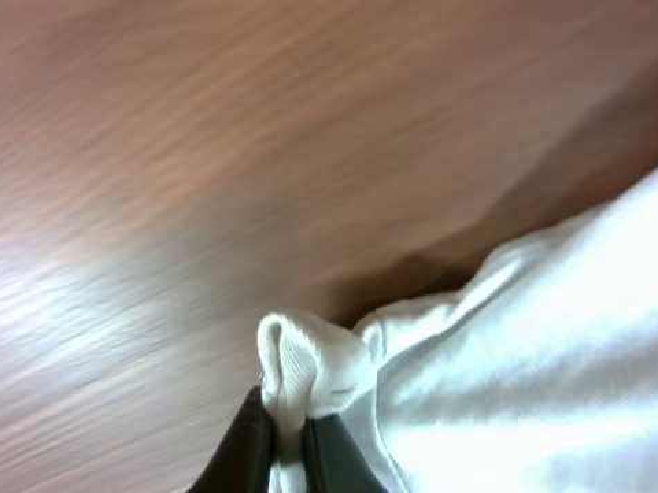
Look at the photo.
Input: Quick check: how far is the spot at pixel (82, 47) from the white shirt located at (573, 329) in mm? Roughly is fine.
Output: Just about 128mm.
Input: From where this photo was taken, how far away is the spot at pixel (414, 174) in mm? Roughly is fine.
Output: Depth: 96mm.
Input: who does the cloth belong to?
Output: can't tell from the photo
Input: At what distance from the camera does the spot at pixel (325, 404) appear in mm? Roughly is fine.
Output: Depth: 87mm.
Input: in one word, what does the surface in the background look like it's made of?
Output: wood
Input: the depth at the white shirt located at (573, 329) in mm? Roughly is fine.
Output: I'd say 100mm.
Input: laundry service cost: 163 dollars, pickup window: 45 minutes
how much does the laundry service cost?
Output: 163 dollars
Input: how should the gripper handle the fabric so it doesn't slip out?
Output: keep a firm pinch on the bunched edge and move slowly.
